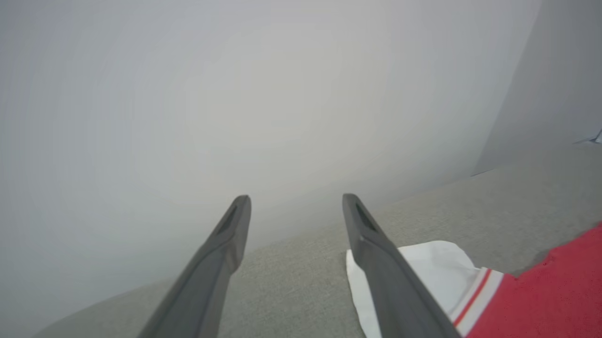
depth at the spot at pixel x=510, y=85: 0.484 m.
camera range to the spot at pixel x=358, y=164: 0.480 m.
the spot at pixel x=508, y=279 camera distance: 0.239 m.
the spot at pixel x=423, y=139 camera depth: 0.494 m.
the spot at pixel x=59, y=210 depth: 0.353 m.
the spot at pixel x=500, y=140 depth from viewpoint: 0.578 m.
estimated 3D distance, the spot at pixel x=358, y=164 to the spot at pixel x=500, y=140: 0.412 m.
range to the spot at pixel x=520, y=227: 0.305 m.
